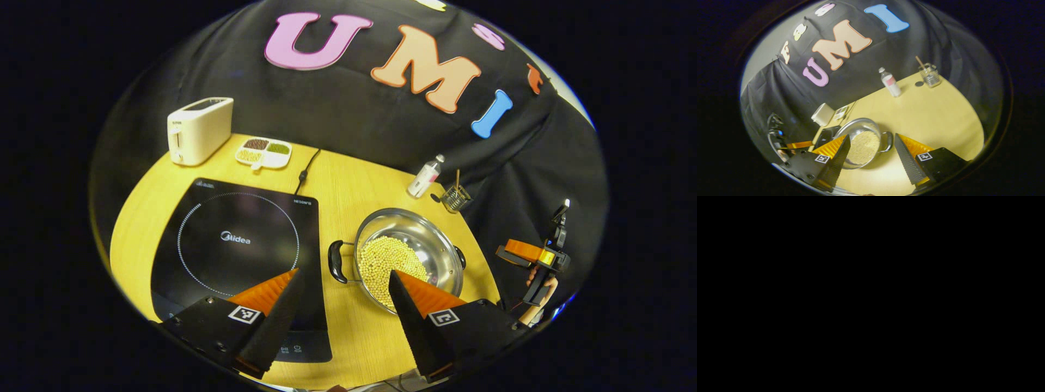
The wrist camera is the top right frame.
Query: Point column 820, row 56 or point column 853, row 144: which one is nearer the camera?
Result: I'd say point column 853, row 144.
Query: Estimate, in the real 3D scene, the distance from point column 882, row 76 to the pot at column 860, row 141.
Result: It comes to 35 cm.
Query: Looking at this photo, is point column 927, row 144 or the pot at column 860, row 141 farther from where the picture was taken?
Result: The pot at column 860, row 141 is deeper.
Query: 100 cm: is point column 907, row 93 farther than that from the camera? Reply YES or NO.
Result: NO
Query: Please report the distance between the lens and point column 893, row 43.
Result: It's 39 cm away.
Query: Point column 882, row 76 vs point column 911, row 74, which is nearer the lens?
Result: Point column 882, row 76 is closer.
